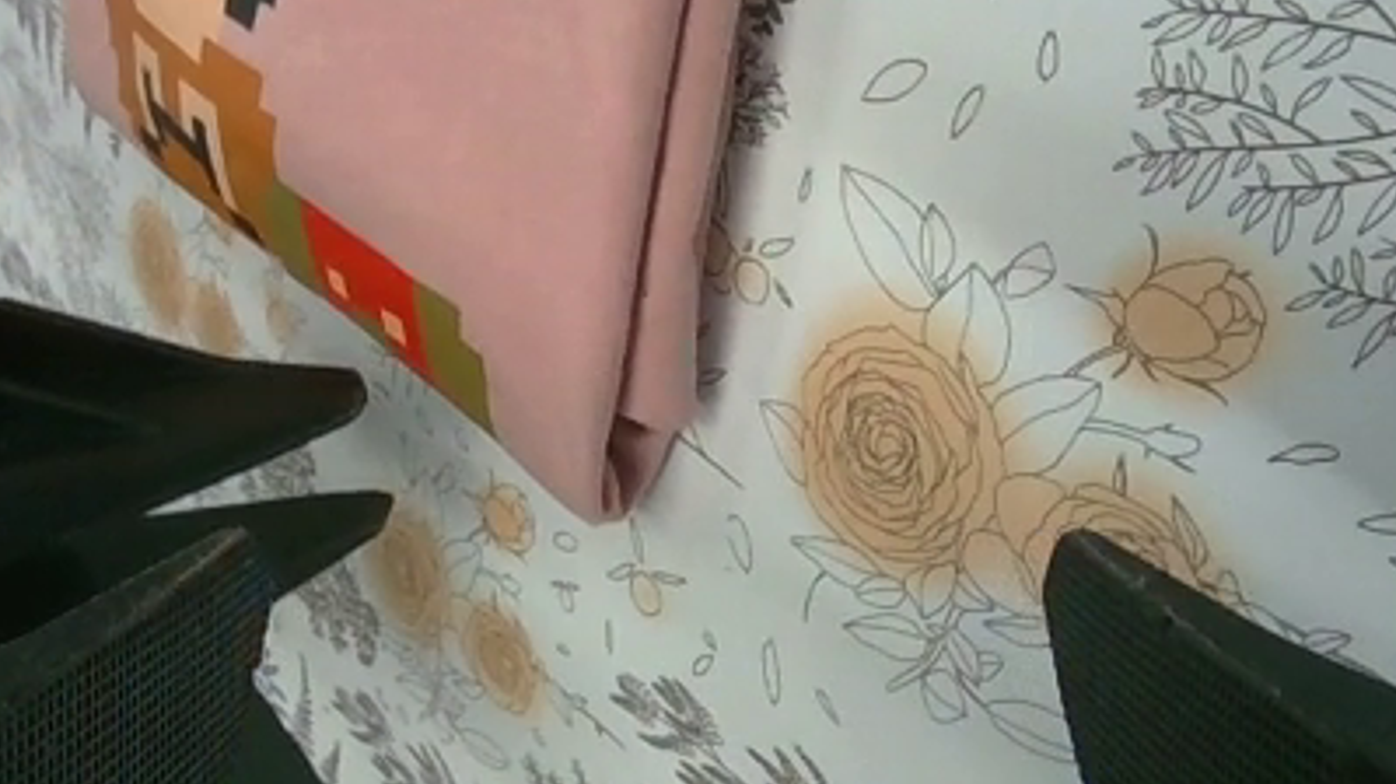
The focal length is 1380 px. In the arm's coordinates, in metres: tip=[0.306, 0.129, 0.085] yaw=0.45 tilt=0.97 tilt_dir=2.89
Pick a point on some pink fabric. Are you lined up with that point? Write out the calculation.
Pink fabric: at (491, 36)
Where the gripper would land if lowered straight down: (1040, 413)
Gap right in the picture ≈ -0.098 m
Gap up in the picture ≈ 0.048 m
Picture right, in the arm's axes = (cos(yaw), sin(yaw)) = (cos(0.45), sin(0.45)) = (0.900, 0.435)
Picture up, in the arm's axes = (-sin(yaw), cos(yaw)) = (-0.435, 0.900)
Move = gap right * picture right + gap up * picture up = -0.098 * (0.900, 0.435) + 0.048 * (-0.435, 0.900) = (-0.109, 0.001) m
New position = tip + move = (0.306, 0.129) + (-0.109, 0.001) = (0.197, 0.130) m
Length of the move = sqrt((-0.109)^2 + 0.001^2) = 0.109 m
Lined up (within 0.02 m)? 0.109 >= 0.02, so no
